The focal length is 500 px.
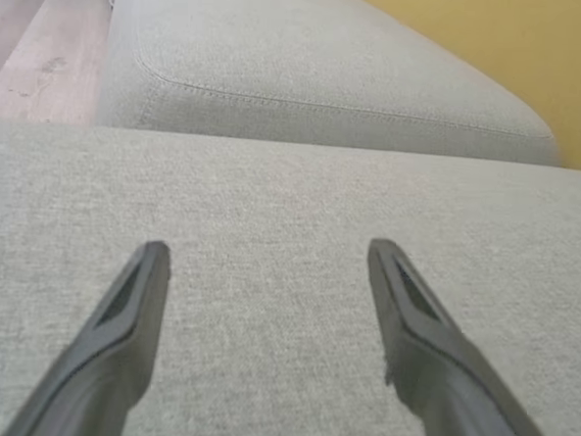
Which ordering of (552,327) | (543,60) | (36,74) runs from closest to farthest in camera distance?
(552,327), (543,60), (36,74)

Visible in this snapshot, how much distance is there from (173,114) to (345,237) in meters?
0.319

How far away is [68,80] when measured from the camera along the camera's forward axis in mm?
1271

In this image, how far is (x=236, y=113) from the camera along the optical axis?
19.26 inches

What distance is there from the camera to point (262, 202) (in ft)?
0.727

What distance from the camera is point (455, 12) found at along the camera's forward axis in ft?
3.125

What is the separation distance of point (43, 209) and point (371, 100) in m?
0.426

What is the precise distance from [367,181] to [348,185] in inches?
0.68

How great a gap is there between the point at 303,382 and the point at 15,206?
0.122 metres

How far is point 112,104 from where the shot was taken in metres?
0.523

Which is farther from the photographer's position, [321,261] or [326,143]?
[326,143]

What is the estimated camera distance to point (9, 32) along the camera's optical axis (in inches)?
57.86

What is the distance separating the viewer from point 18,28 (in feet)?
4.946

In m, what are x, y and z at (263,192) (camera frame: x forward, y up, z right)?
(0.233, 0.012, -0.012)

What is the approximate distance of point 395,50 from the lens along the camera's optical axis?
26.84 inches

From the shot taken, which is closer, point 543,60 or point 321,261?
point 321,261

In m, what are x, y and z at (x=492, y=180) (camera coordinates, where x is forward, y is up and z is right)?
(0.332, 0.025, 0.132)

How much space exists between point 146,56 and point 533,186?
391 mm

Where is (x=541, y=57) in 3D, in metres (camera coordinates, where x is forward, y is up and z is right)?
(0.757, 0.240, 0.375)

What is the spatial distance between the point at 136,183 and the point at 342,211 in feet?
0.306

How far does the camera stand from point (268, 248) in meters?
0.189

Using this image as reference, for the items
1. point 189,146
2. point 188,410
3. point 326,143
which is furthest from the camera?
point 326,143

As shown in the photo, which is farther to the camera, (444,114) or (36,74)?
(36,74)
